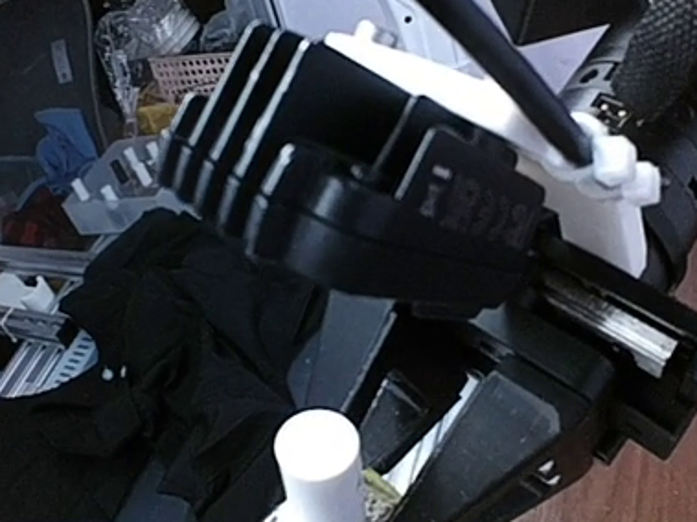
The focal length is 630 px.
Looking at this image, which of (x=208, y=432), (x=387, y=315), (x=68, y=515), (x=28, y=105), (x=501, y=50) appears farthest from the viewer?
(x=28, y=105)

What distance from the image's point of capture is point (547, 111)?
0.071 metres

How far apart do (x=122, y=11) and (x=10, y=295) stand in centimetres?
47.3

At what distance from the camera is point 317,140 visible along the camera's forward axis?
6.8 centimetres

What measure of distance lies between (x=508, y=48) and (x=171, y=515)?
54.0 cm

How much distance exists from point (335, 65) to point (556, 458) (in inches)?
3.65

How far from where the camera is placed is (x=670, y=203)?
5.40 inches

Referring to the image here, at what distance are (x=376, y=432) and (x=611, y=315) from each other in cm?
7.7

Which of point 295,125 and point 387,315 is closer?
point 295,125

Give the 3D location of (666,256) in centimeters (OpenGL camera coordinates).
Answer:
(7.7, 0.0, -13.8)

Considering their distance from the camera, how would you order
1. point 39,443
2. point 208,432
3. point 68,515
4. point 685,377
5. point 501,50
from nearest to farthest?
point 501,50, point 685,377, point 208,432, point 68,515, point 39,443

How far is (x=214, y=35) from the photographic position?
0.870m

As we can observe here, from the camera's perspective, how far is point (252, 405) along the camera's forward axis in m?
0.490

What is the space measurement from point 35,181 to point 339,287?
4.695ft

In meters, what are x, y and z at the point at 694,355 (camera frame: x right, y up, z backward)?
(0.068, -0.019, -0.110)

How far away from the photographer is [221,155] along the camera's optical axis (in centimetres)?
6.8

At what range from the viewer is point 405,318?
0.456 ft

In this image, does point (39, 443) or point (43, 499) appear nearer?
point (43, 499)

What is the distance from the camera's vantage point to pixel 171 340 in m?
0.599

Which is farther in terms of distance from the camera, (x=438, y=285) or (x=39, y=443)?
(x=39, y=443)

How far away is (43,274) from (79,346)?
166mm

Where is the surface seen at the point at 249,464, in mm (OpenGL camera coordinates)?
(-78, -159, -469)

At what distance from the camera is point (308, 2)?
26.45 inches
